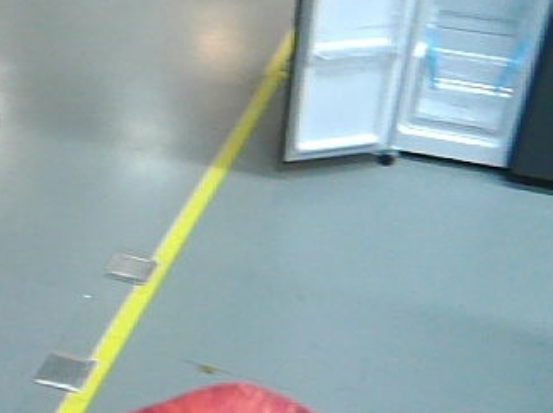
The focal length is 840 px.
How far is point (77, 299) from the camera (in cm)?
211.7
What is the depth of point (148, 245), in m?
2.320
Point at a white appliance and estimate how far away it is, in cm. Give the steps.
Pixel: (421, 29)
Edge pixels: (295, 46), (537, 51)
Size in the image = √((537 − 295)² + (51 − 46)²) = 242 px
Physical size ≈ 72.2 cm
Distance from the camera = focal length × physical size ÷ size in the image = 840 × 72.2 ÷ 242 = 250.6 cm
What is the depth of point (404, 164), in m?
2.719
